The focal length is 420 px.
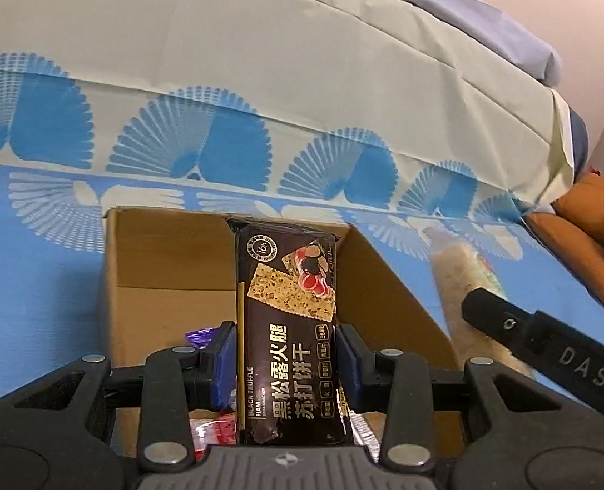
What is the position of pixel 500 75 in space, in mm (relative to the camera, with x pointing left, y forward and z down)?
(-495, 880, -416)

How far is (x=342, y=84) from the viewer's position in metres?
0.689

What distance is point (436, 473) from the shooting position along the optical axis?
0.058 meters

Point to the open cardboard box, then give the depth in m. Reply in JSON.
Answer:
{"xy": [146, 263], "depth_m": 0.400}

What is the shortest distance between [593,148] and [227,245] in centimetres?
202.5

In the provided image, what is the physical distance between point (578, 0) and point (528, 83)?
1.751 ft

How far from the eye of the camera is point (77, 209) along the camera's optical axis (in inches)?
20.27

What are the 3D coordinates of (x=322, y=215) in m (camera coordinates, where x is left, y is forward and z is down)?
(-0.036, 0.738, -0.052)

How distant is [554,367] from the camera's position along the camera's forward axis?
0.118 m

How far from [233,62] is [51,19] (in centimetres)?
28.5

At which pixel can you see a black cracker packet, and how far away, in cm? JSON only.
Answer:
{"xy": [287, 324], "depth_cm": 15.0}

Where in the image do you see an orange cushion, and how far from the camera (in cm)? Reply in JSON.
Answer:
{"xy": [595, 217], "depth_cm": 104.1}

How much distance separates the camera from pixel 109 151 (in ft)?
1.793

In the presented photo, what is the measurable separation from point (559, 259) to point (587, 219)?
0.173 meters

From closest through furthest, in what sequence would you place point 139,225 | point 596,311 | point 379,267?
point 139,225 → point 379,267 → point 596,311

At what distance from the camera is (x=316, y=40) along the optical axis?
63.0cm

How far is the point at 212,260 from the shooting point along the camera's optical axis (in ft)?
1.408

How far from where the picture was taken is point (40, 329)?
350mm

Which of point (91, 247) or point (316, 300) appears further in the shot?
point (91, 247)

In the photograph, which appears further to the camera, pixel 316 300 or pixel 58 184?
pixel 58 184

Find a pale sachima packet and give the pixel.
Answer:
(459,284)
